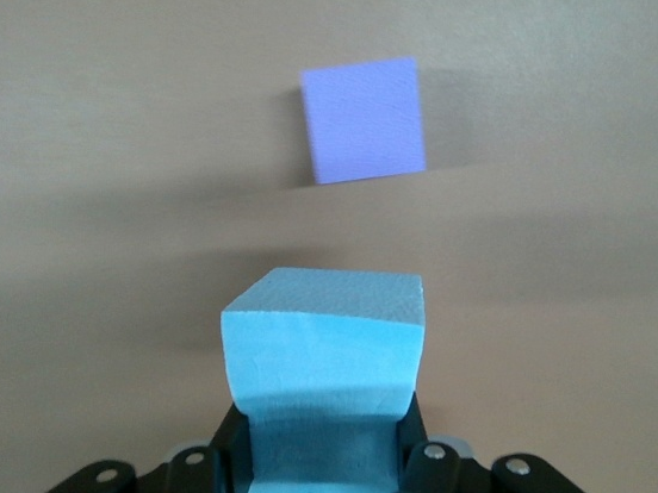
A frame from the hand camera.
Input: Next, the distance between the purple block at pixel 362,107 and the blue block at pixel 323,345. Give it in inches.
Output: Somewhere around 5.6 in.
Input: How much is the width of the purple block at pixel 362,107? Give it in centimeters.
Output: My estimate is 5.7 cm.
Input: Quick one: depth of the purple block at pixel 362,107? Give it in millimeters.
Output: 232 mm from the camera.
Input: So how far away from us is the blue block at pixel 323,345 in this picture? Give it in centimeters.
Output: 12.8 cm.
